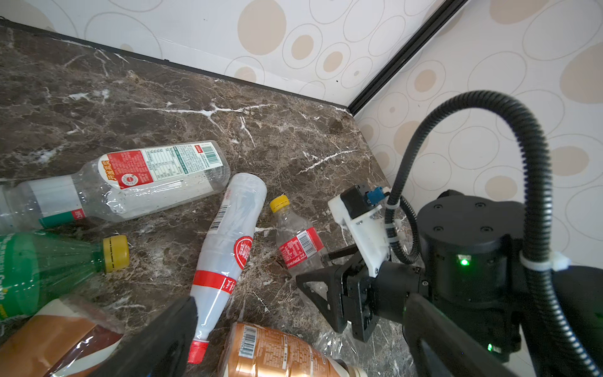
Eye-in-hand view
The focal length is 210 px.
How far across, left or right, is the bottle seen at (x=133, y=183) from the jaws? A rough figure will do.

164 millimetres to the left

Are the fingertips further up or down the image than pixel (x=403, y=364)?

up

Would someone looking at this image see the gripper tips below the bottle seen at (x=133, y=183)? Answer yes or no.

yes

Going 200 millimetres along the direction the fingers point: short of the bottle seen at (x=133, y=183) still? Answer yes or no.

no

